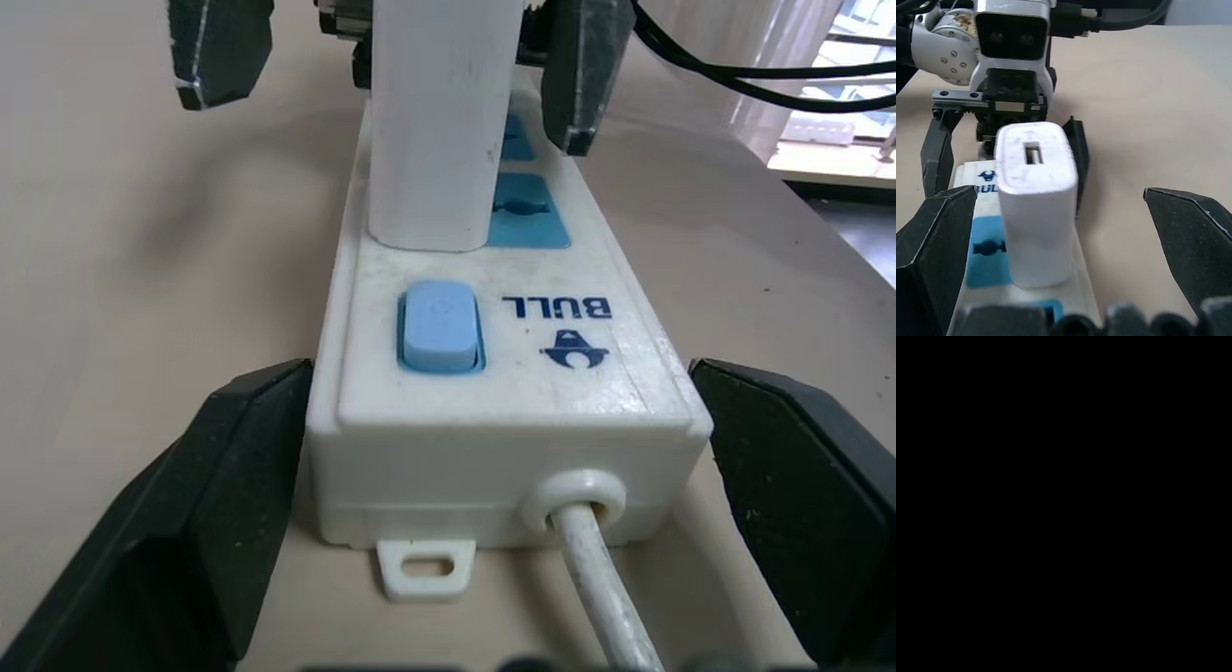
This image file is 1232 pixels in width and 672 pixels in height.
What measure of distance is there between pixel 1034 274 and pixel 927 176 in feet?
0.269

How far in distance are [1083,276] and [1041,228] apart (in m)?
0.038

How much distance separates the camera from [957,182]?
147mm

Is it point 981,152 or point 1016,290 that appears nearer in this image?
point 1016,290

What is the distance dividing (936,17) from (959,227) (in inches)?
9.35

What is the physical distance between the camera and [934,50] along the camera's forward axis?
0.239 meters

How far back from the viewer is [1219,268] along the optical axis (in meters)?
0.069

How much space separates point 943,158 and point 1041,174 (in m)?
0.091

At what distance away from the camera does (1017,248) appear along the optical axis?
0.097 meters

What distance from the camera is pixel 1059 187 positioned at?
0.086 m

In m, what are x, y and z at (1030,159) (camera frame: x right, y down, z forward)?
(-0.012, -0.003, 0.099)

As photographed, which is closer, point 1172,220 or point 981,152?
point 1172,220

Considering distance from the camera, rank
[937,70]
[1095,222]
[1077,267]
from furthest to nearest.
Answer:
[937,70] → [1095,222] → [1077,267]

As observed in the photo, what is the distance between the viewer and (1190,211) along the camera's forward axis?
79mm

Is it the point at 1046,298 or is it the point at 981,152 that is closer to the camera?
the point at 1046,298

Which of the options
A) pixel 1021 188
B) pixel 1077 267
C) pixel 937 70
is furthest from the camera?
pixel 937 70

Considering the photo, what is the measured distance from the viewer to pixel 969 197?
9.8 cm

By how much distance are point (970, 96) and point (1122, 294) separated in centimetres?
14.5

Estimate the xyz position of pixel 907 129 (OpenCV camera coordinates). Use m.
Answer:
(-0.151, -0.037, 0.255)

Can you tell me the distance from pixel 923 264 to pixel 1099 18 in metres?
0.173

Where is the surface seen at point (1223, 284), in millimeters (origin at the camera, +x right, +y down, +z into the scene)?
(37, 27, 68)

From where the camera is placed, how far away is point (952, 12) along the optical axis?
9.38 inches

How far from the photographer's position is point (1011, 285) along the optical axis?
0.109 meters
